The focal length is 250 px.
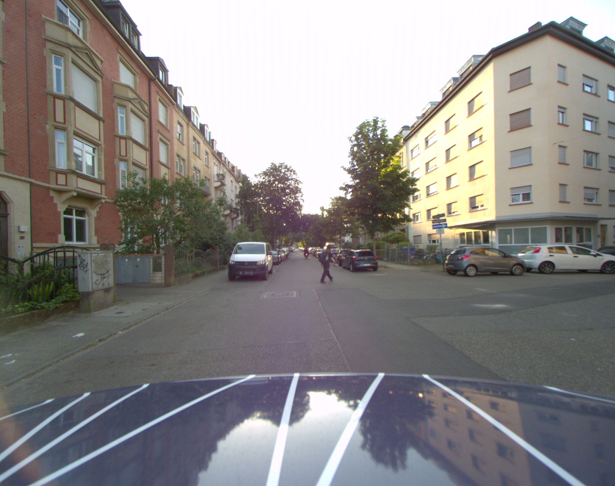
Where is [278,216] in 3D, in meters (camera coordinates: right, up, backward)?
(-4.35, 3.93, -36.98)

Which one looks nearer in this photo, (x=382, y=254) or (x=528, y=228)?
(x=528, y=228)

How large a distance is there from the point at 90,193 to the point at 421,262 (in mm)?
22184

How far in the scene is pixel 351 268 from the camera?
651 inches

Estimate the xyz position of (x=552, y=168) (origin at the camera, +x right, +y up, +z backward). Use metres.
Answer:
(17.03, 5.13, -18.39)

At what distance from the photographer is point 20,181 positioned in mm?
9740

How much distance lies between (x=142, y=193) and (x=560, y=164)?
26702 millimetres

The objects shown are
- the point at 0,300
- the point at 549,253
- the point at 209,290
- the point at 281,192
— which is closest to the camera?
the point at 0,300

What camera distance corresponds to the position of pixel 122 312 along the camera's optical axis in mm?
6582

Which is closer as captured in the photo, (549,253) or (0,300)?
(0,300)

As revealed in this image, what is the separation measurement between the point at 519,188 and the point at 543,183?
1286mm

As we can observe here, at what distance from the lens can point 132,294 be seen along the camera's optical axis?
8935 mm

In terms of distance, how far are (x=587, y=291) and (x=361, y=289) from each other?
748 cm

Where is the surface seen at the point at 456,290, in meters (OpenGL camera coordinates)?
(5.41, -1.74, -9.36)

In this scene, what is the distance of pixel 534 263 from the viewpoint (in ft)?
44.2

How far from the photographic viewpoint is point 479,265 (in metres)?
12.5

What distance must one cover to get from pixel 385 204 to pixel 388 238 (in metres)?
17.5

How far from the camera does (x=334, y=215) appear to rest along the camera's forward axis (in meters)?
31.2

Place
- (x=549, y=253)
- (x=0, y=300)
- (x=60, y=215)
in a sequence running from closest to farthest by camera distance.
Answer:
(x=0, y=300) → (x=60, y=215) → (x=549, y=253)

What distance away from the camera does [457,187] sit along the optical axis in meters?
25.0

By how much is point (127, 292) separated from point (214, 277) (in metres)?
5.11

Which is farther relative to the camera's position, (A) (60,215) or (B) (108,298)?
(A) (60,215)

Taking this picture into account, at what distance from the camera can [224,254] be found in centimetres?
2082
